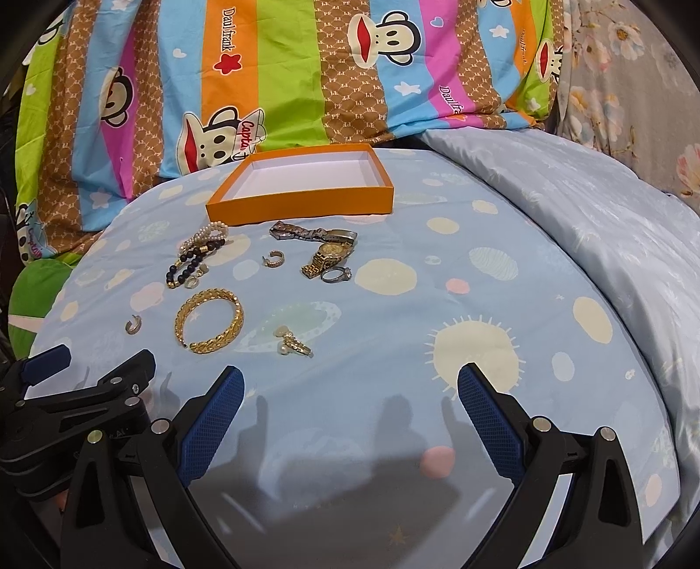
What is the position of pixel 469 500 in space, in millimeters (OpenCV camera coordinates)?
(60, 105, 99)

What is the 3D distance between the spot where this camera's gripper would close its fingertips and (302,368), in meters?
0.042

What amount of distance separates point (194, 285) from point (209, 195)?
0.219m

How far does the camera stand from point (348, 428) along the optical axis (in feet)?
0.432

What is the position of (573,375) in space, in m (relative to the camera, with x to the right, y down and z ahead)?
(0.159, 0.058, 0.139)

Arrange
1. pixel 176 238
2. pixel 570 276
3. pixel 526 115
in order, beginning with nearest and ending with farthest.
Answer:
pixel 570 276 < pixel 176 238 < pixel 526 115

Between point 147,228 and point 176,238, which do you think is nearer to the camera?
point 176,238

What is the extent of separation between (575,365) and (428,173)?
0.345 metres

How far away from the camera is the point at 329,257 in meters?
0.216

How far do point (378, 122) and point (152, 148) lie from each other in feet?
1.773

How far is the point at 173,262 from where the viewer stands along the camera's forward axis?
0.240 meters

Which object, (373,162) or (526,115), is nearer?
(373,162)

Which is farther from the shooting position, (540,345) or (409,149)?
(409,149)

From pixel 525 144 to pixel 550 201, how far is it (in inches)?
14.00

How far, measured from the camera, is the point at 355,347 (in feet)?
0.548

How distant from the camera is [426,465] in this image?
11.5 centimetres

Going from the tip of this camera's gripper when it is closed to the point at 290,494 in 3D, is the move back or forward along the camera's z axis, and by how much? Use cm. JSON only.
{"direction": "back", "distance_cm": 2.3}

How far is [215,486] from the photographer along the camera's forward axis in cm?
10.4

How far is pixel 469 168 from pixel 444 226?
21.3cm

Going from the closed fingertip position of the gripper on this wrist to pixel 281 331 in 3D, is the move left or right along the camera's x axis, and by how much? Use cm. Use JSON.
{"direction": "left", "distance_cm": 4.8}

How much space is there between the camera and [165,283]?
0.218 meters

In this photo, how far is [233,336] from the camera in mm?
174

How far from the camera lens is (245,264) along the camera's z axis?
0.229 meters

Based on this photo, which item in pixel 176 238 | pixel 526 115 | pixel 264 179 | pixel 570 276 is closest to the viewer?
pixel 570 276

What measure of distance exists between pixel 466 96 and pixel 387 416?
0.763 meters

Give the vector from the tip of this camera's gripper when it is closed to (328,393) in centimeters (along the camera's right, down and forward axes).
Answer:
(-1.4, 1.9, 1.7)

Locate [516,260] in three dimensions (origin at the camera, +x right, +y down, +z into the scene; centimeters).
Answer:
(15.9, -3.3, 22.6)
